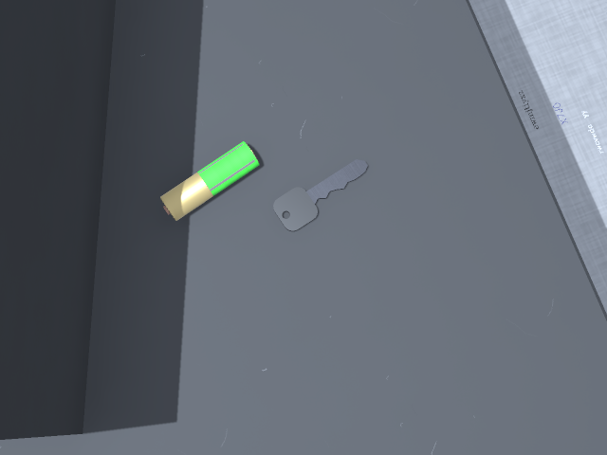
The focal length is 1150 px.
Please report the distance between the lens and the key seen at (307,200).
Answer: Around 57 centimeters.
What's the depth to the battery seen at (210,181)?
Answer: Around 56 centimeters.
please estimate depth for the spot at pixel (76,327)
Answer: Around 53 centimeters.
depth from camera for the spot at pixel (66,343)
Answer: Around 51 centimeters.
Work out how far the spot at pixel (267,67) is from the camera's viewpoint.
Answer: Around 58 centimeters.
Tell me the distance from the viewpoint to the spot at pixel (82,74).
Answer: Around 52 centimeters.
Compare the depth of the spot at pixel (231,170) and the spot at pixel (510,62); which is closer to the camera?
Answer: The spot at pixel (231,170).
